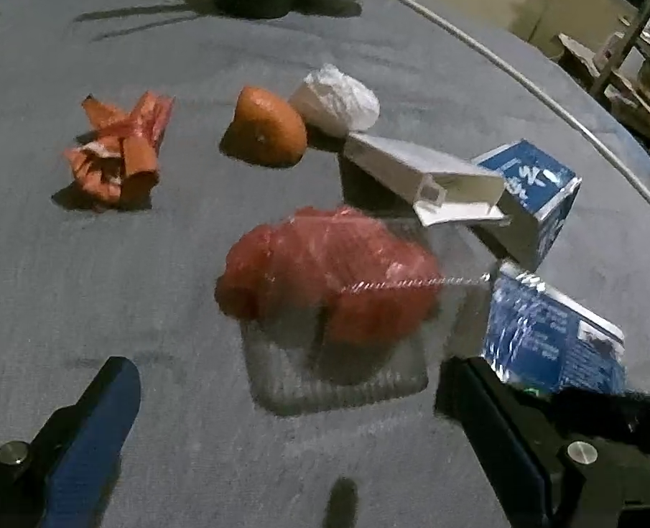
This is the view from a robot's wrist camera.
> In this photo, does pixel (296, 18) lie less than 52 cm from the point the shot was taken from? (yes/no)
Yes.
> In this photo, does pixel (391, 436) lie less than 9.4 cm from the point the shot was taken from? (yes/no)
No.
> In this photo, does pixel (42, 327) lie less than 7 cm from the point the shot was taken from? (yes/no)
No.
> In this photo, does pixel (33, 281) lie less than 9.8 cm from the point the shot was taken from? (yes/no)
No.
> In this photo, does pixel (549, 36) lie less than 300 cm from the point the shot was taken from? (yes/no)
Yes.
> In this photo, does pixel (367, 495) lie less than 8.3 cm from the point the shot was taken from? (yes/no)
No.
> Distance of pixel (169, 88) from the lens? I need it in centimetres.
26.4
